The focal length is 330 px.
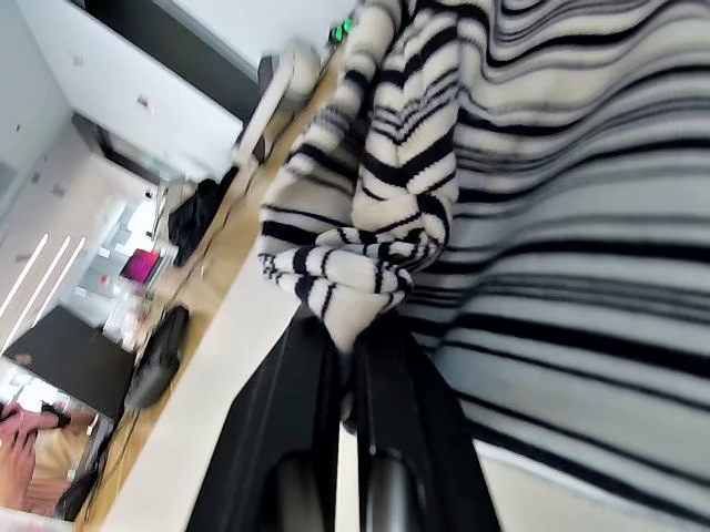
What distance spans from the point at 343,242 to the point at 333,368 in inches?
1.40

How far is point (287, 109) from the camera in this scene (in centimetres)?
66.1

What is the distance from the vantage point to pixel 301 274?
75 mm

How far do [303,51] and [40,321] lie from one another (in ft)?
2.541

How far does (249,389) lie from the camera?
62mm

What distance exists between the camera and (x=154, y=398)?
1.549 feet

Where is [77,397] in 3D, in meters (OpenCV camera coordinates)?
(-0.525, 0.213, 0.631)

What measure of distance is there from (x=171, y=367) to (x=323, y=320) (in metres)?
0.488

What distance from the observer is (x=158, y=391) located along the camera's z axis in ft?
1.539

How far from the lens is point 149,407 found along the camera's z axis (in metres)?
0.477

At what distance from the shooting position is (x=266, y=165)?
0.726m

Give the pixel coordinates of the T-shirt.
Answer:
[555,221]

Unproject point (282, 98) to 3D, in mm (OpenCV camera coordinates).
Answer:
(-141, -358, 646)

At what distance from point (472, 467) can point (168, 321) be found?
2.096 ft

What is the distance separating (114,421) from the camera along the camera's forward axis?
2.192 feet
